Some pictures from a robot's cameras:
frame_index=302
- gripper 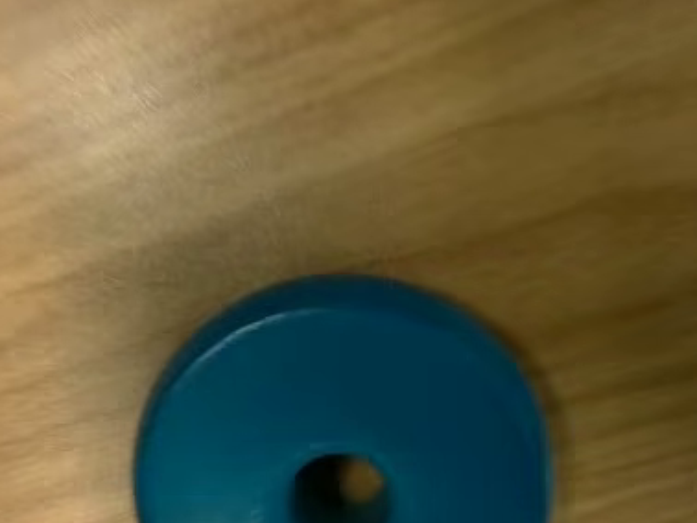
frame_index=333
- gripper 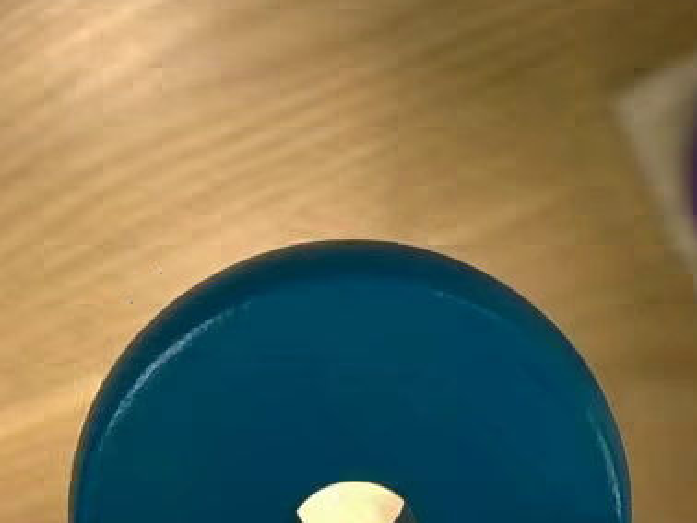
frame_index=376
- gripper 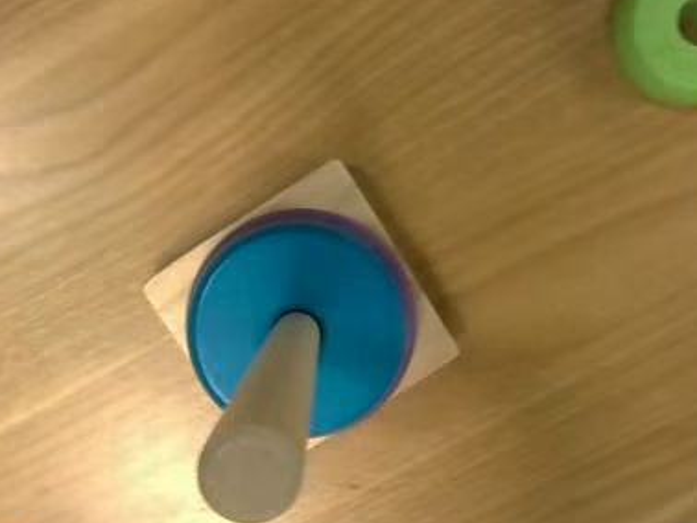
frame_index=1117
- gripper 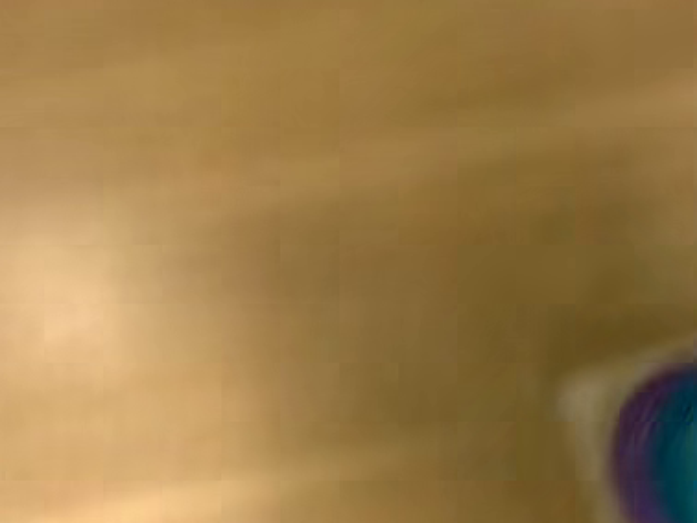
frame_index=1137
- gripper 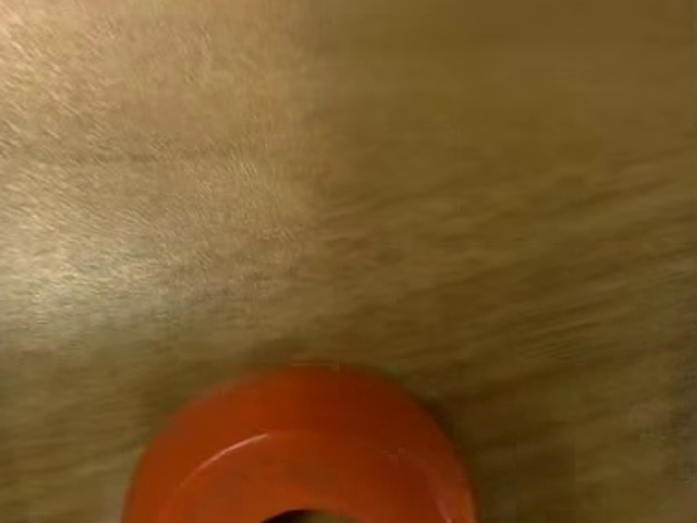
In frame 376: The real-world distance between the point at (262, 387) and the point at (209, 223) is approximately 6.3 in.
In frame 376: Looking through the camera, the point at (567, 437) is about 11.1 in away.
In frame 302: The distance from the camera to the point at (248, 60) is 4.8 in.
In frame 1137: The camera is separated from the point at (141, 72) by 3.5 in.
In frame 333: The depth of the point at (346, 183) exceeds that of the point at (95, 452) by 6.5 in.
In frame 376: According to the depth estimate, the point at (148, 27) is 10.7 in from the camera.
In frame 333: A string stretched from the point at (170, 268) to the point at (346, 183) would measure 2.6 in.
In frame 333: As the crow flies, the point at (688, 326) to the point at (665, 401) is 1.1 in.
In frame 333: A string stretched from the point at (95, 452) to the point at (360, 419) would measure 1.1 in.
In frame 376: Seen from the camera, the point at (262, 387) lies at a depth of 4.8 in.
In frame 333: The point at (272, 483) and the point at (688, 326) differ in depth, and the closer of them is the point at (272, 483).
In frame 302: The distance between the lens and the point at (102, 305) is 5.0 in.
